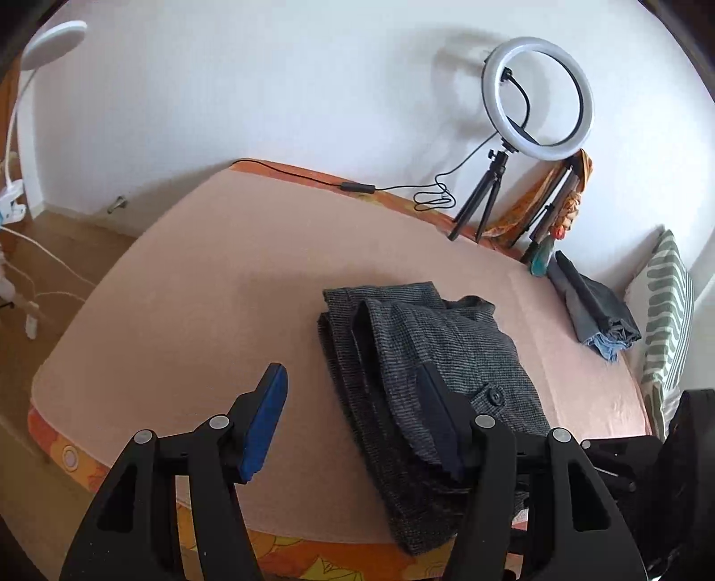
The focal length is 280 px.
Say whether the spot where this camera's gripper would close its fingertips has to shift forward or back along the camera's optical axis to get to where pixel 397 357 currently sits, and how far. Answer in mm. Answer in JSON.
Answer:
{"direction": "forward", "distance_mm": 85}

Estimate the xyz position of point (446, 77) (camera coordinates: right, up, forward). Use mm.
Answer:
(184, 430, 390)

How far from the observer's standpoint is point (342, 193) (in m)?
0.521

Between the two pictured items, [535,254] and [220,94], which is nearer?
[220,94]

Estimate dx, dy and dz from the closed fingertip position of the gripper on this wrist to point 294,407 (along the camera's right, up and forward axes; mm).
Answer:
(-49, -59, 85)

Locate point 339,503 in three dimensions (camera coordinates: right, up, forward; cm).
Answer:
(-1.0, -15.9, 16.8)

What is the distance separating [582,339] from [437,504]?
0.513 meters

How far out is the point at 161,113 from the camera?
1.463 feet

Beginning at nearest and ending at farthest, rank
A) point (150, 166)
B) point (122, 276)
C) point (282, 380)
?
point (282, 380) → point (122, 276) → point (150, 166)

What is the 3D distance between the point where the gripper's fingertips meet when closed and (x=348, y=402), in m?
0.114

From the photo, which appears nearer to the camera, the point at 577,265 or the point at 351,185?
the point at 351,185

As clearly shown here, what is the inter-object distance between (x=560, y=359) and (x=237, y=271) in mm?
526

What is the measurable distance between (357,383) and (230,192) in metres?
0.382

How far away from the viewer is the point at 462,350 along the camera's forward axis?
23.5 centimetres

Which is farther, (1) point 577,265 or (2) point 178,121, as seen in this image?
(1) point 577,265

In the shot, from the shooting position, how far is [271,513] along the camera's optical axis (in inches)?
5.83

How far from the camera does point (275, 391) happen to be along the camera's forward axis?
0.331 ft

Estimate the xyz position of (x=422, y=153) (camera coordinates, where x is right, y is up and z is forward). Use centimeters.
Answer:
(14.9, 30.5, 51.5)

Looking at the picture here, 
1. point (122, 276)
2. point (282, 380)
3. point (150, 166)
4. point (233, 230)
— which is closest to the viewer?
point (282, 380)

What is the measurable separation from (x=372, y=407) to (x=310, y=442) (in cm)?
6.0

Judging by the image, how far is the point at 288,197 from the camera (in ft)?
1.474

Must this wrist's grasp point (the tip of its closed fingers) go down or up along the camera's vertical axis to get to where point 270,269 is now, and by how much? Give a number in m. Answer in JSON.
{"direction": "up", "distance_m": 0.067}

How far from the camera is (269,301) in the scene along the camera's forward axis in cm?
28.6

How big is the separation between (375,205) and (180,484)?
1.705 feet

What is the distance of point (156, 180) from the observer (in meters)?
0.576

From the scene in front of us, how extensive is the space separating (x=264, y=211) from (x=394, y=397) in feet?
1.115

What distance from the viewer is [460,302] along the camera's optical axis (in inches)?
13.01
